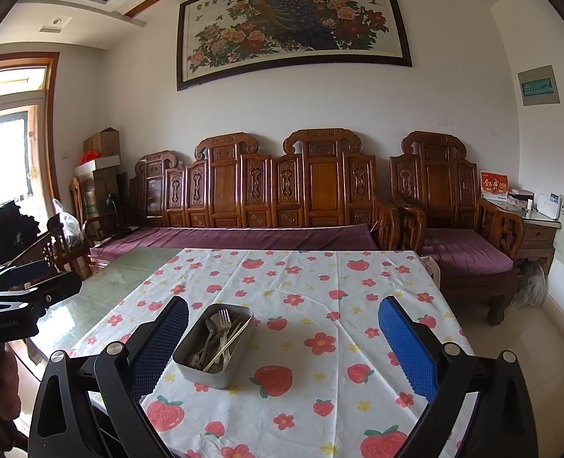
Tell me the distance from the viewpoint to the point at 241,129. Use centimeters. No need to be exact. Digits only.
160

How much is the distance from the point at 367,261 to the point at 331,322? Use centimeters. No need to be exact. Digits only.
35

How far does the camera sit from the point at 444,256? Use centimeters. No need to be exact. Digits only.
92

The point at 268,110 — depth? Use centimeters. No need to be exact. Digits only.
152

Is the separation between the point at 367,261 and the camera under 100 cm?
yes

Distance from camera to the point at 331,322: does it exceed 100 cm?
no

